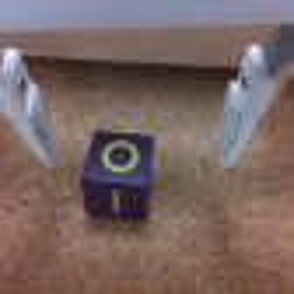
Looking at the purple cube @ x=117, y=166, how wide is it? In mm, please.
34 millimetres.
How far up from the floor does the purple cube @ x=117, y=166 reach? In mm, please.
34 millimetres.
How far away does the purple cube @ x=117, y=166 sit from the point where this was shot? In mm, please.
192 millimetres.
